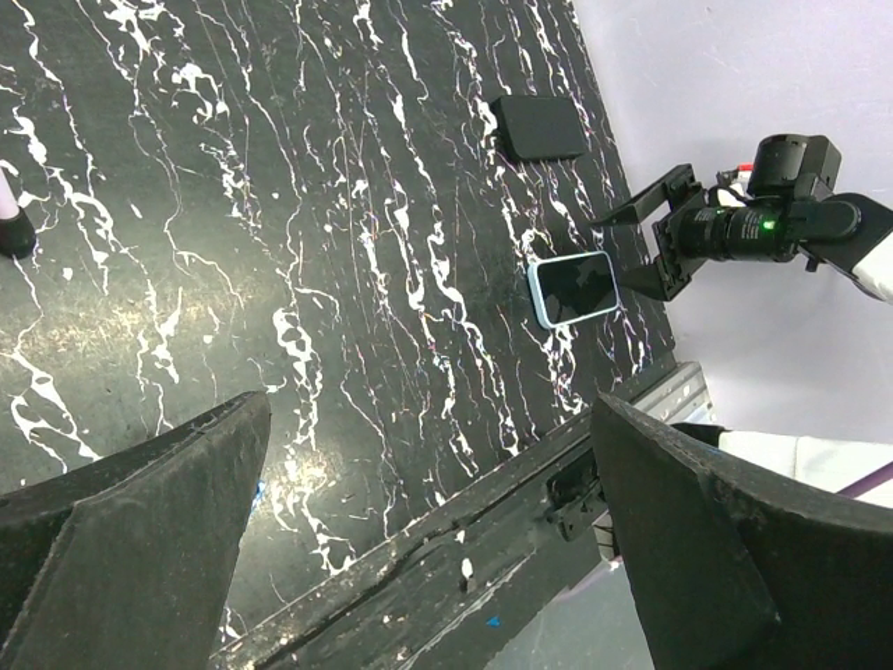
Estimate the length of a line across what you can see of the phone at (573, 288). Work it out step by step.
Real size ≈ 7.7 cm
Endpoints: (567, 256), (580, 320)
Size in the image = √((580 - 567)² + (320 - 256)²) = 65 px
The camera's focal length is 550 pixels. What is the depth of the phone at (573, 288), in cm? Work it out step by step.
Depth = focal length · real size / size in the image = 550 · 7.7 / 65 = 65.2 cm
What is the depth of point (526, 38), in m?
0.674
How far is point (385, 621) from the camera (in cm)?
43.3
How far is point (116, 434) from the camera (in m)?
0.333
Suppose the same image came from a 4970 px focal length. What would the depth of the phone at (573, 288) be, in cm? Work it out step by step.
Depth = focal length · real size / size in the image = 4970 · 7.7 / 65 = 588.8 cm
